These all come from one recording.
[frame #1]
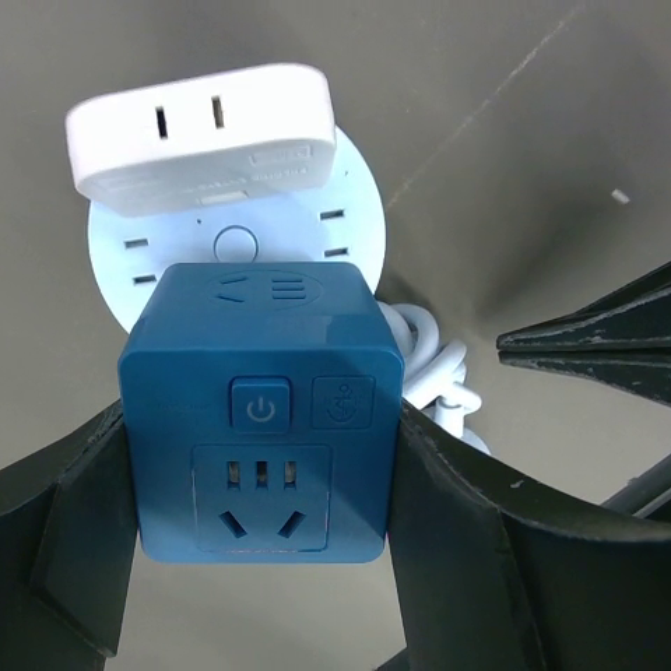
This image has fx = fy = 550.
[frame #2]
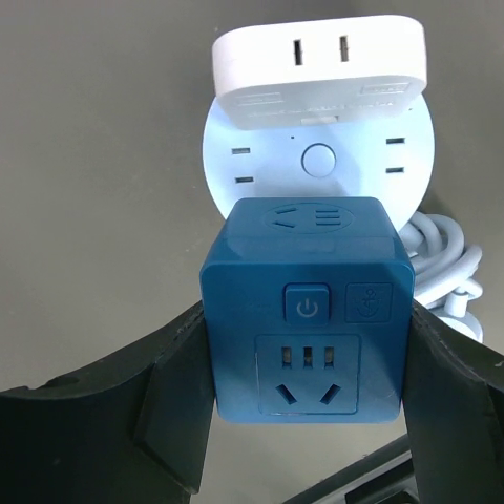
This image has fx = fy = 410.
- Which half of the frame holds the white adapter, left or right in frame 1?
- Left
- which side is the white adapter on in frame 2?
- Right
